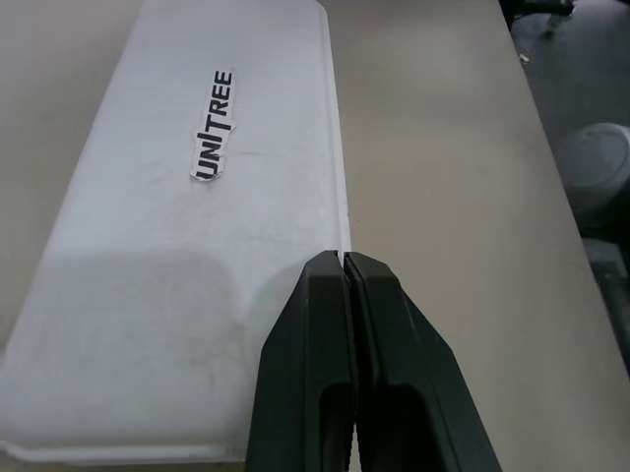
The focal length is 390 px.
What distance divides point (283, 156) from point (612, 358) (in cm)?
12.1

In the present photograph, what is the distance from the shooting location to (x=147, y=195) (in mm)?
110

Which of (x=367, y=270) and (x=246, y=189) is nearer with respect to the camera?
(x=367, y=270)

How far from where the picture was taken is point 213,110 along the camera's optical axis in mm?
126

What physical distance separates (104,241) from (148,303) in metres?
0.023

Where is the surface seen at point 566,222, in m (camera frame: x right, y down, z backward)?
(0.098, -0.006, -0.149)

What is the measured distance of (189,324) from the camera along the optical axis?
0.091 meters

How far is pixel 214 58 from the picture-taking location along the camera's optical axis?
0.139 meters

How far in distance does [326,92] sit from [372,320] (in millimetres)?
101

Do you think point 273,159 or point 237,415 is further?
point 273,159

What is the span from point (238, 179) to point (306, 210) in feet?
0.073

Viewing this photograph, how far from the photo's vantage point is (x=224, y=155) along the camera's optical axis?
11.8 centimetres

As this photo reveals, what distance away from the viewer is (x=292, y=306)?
7.2 cm

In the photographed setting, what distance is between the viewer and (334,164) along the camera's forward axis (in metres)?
0.124

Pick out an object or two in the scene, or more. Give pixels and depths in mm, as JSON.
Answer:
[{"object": "logo", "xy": [213, 125], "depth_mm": 123}]

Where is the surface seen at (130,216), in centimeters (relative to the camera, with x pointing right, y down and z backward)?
(-5.1, -0.6, -10.6)

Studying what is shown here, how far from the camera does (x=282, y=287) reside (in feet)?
0.320

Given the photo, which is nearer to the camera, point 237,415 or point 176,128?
point 237,415
